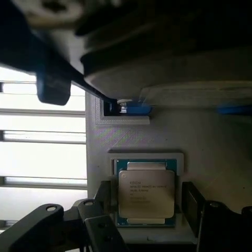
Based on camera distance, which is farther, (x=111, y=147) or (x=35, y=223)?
(x=111, y=147)

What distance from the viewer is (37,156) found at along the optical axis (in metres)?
0.174

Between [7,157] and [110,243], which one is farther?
[7,157]

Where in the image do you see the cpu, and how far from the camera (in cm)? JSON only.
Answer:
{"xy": [147, 193], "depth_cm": 15.3}

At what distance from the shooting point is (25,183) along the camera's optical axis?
0.179 meters

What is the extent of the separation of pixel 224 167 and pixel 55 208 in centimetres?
13.0

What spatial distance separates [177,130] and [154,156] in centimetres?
2.8

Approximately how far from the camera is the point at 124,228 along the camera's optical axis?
0.164 metres

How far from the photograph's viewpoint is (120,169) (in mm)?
156

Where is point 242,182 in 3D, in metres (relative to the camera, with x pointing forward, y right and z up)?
(0.163, 0.094, -0.045)

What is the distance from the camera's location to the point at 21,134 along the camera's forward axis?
174 millimetres

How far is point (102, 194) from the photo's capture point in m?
0.123

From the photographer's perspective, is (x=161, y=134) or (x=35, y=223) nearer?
(x=35, y=223)

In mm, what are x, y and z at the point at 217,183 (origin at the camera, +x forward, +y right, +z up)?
(164, 74, -46)

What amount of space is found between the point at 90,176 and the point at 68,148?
0.029 meters

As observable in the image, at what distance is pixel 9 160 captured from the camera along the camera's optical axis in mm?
175

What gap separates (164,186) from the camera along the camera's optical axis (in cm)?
15.2

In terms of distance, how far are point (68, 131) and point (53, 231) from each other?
92 mm
